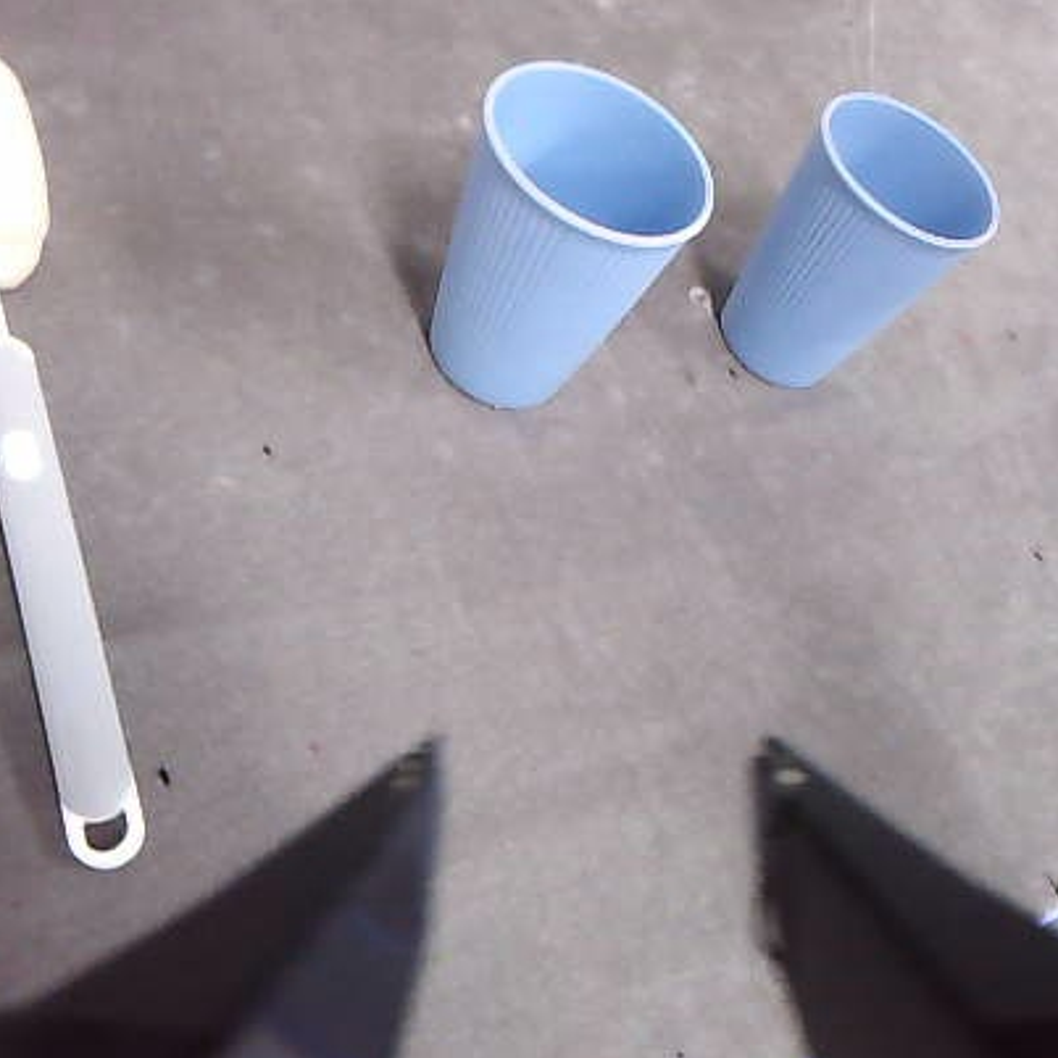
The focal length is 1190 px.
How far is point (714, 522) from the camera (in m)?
0.476
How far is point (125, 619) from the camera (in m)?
0.357
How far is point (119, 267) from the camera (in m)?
0.426
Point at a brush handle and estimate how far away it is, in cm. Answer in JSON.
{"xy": [48, 577], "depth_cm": 33.9}
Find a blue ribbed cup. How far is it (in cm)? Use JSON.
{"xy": [588, 190], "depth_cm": 44.7}
